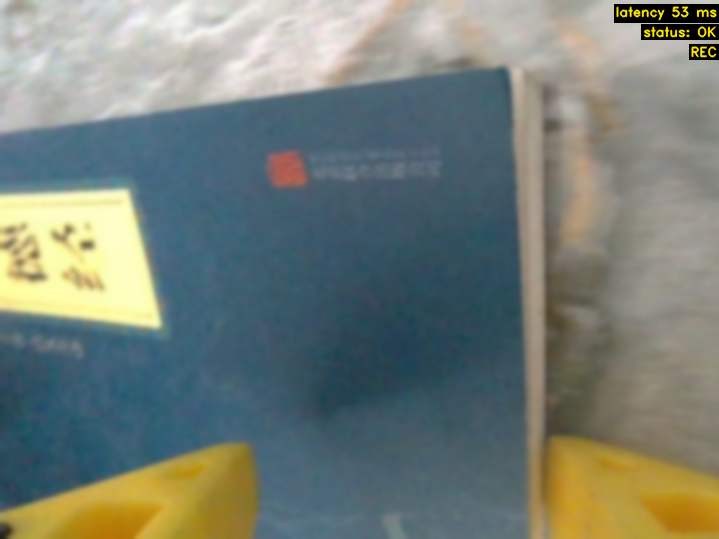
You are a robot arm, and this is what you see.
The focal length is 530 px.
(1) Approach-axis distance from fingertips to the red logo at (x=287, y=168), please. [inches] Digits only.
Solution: 0.7
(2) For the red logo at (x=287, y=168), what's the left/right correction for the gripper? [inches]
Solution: 0.7 to the left
